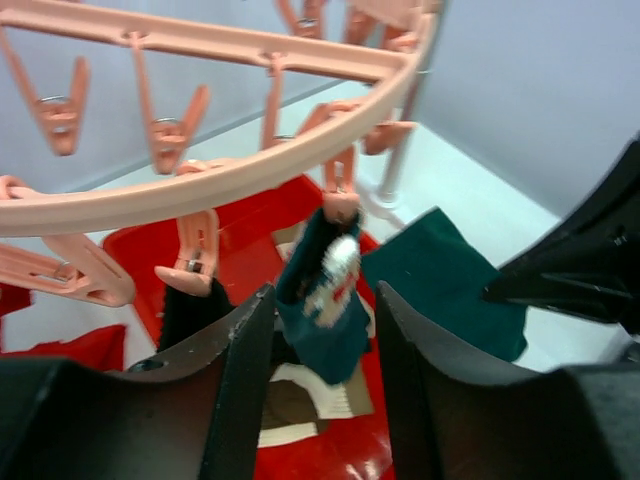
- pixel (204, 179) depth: 13.5 cm.
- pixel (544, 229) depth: 67.2 cm.
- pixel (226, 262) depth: 56.8 cm.
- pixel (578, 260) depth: 21.9 cm.
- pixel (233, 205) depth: 59.1 cm.
